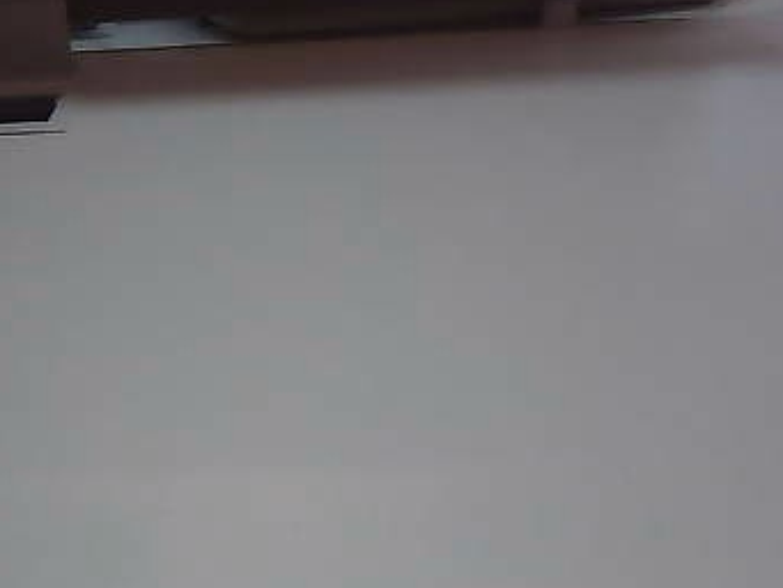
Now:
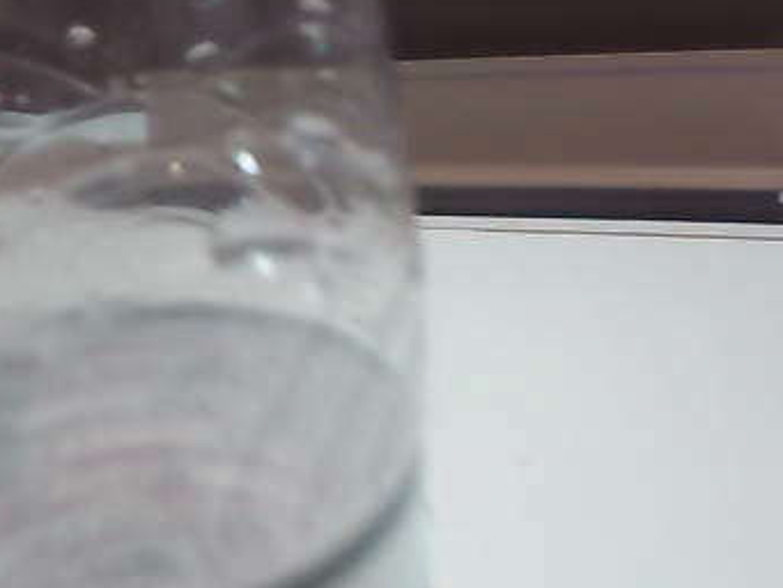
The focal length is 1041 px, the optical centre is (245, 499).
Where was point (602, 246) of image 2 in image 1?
out of view
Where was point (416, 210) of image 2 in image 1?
out of view
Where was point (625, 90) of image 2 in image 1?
out of view
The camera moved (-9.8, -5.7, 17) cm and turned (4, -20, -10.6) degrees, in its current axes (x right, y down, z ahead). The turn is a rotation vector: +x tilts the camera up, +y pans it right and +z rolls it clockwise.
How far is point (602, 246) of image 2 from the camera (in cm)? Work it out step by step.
Same point in image 1: out of view, so can't triangulate
Depth by eye ≈ 46.8 cm
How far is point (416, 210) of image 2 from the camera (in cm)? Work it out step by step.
Same point in image 1: out of view, so can't triangulate
Depth by eye ≈ 54.4 cm
